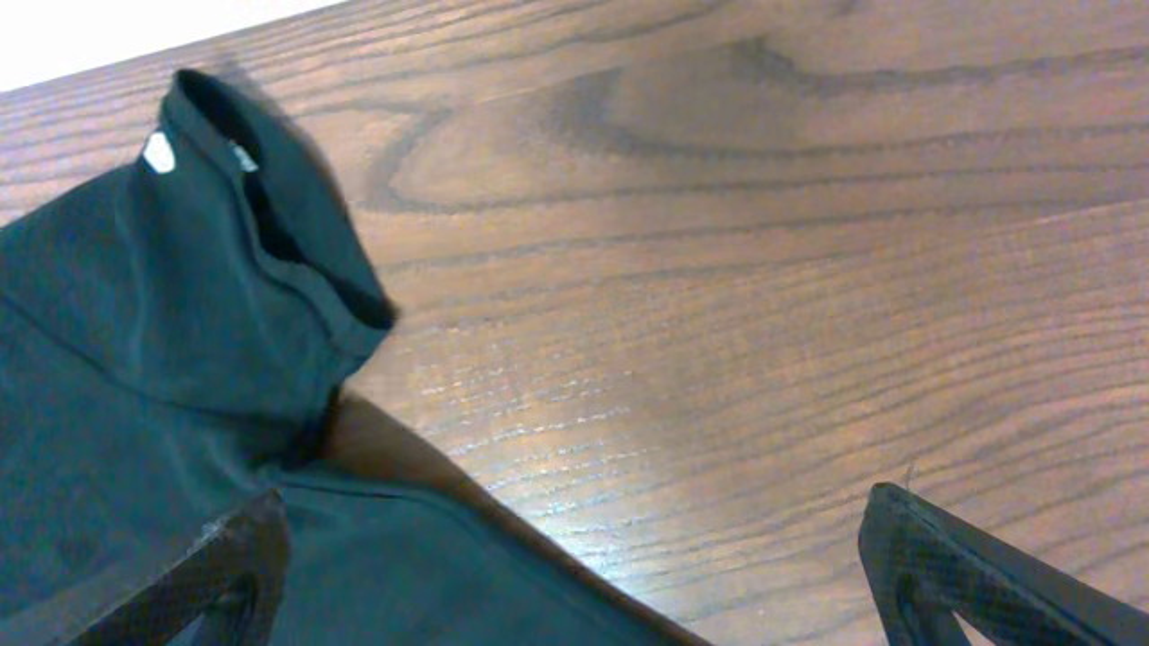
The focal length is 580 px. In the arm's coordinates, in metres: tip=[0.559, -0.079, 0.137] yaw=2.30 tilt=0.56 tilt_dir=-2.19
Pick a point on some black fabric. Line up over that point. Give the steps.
Black fabric: pixel (192, 305)
Where the gripper would land: (618, 449)
Offset right in the image ≈ -0.193 m
Offset up in the image ≈ 0.060 m
Image right, in the arm's axes = (cos(yaw), sin(yaw)) = (cos(2.30), sin(2.30)) = (-0.666, 0.746)
Image up, in the arm's axes = (-sin(yaw), cos(yaw)) = (-0.746, -0.666)
Move = offset right · image right + offset up · image up = -0.193 · (-0.666, 0.746) + 0.060 · (-0.746, -0.666) = (0.084, -0.184) m
New position = tip + move = (0.559, -0.079) + (0.084, -0.184) = (0.643, -0.263) m
Length of the move = √(0.084² + (-0.184)²) = 0.202 m
Lined up before the move (within 0.02 m)? 0.202 ≥ 0.02, so no
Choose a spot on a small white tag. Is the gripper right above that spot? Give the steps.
Small white tag: pixel (157, 149)
Where the gripper would land: (618, 449)
Offset right in the image ≈ -0.217 m
Offset up in the image ≈ 0.135 m
Image right, in the arm's axes = (cos(yaw), sin(yaw)) = (cos(2.30), sin(2.30)) = (-0.666, 0.746)
Image up, in the arm's axes = (-sin(yaw), cos(yaw)) = (-0.746, -0.666)
Move = offset right · image right + offset up · image up = -0.217 · (-0.666, 0.746) + 0.135 · (-0.746, -0.666) = (0.044, -0.252) m
New position = tip + move = (0.559, -0.079) + (0.044, -0.252) = (0.603, -0.331) m
Length of the move = √(0.044² + (-0.252)²) = 0.256 m
Lined up (within 0.02 m)? 0.256 ≥ 0.02, so no
